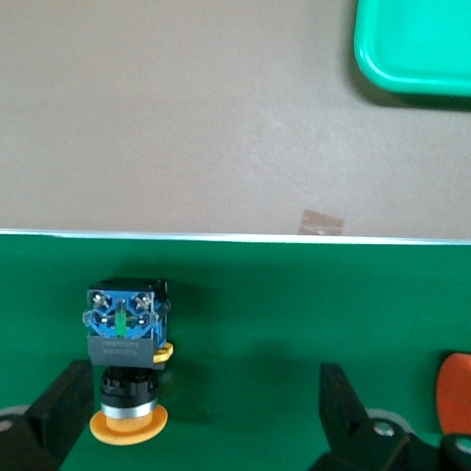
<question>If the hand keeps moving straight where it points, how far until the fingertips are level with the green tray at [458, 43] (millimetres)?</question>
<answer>113</answer>
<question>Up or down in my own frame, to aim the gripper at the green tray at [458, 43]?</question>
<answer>up</answer>
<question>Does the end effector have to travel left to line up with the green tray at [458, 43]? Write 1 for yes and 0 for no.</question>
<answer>0</answer>
